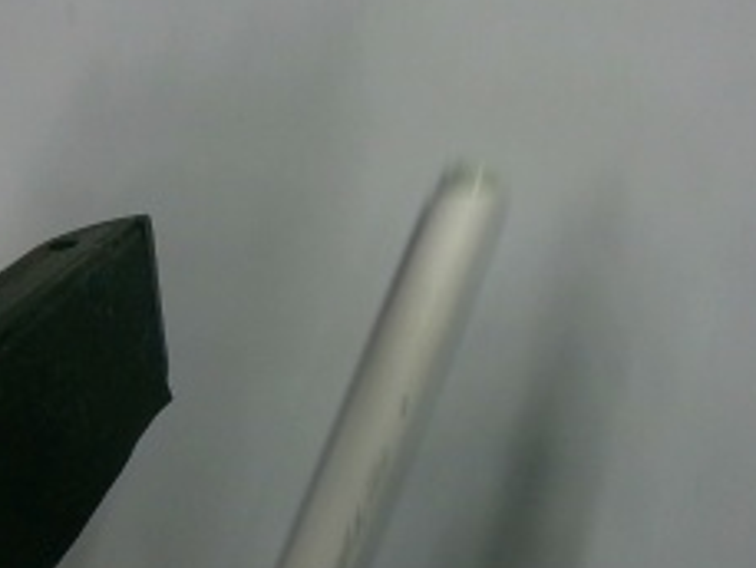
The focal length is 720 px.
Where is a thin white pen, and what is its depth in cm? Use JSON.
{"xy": [394, 394], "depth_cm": 15.5}
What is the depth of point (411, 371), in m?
0.156
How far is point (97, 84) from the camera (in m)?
0.170
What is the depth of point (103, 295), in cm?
7.9
